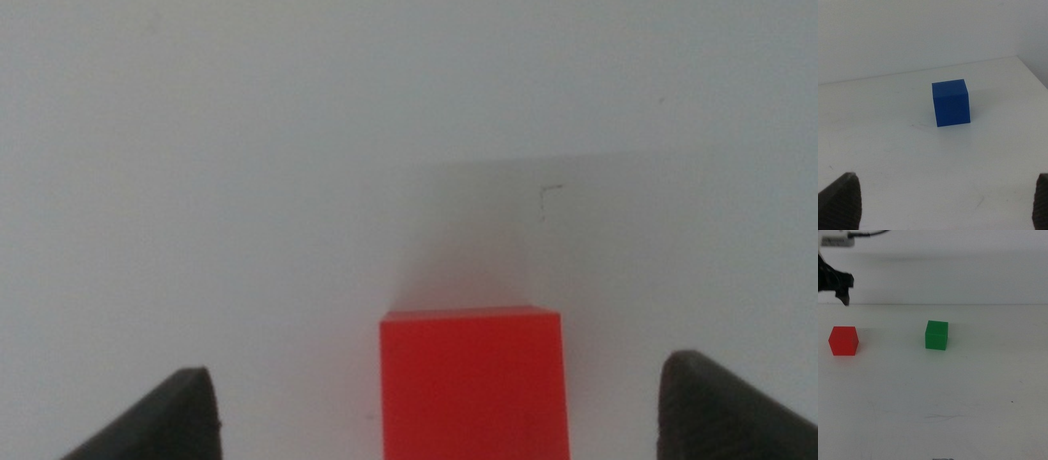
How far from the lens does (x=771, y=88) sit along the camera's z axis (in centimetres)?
25.6

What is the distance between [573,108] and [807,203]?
88 millimetres

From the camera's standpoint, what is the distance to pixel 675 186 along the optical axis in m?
0.253

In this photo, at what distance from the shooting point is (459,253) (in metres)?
0.251

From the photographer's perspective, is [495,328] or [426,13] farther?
[426,13]

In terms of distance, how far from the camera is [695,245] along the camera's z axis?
25.1 centimetres

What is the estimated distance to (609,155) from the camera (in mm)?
254

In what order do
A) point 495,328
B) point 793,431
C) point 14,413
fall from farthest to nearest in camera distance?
point 14,413 → point 495,328 → point 793,431

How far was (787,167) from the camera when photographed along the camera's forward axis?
0.830 feet

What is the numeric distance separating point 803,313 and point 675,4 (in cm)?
11.8

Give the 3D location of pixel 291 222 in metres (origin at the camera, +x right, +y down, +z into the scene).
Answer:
(-0.041, -0.003, 0.254)

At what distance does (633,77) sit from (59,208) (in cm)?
20.7

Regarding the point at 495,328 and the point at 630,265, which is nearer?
the point at 495,328

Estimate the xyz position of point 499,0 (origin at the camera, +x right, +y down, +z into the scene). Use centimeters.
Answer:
(3.3, -8.3, 26.1)

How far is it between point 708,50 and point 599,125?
1.90 inches

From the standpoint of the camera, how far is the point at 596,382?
0.247 metres

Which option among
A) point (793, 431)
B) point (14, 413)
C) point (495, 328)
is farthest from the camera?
point (14, 413)

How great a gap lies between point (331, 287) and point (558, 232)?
0.267 feet

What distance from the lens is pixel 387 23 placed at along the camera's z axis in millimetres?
262

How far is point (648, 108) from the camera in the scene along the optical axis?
0.256 m

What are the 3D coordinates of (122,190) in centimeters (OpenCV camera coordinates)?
(-10.0, -1.4, 25.6)

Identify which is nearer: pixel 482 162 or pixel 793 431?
pixel 793 431

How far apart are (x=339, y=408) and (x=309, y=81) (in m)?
0.116
